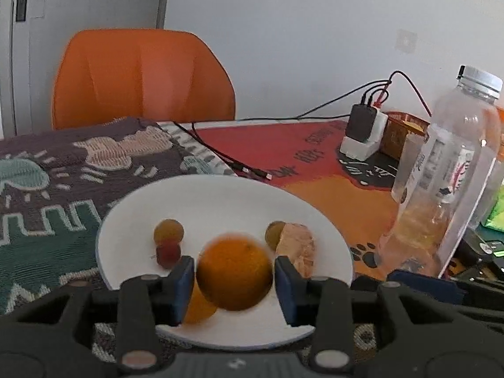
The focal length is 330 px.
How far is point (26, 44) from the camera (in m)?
1.243
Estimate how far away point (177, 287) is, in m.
0.104
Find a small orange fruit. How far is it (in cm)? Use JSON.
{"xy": [234, 272], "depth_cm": 13.2}
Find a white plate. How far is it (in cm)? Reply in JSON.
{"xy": [211, 206], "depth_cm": 33.2}
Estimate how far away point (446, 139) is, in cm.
24.4
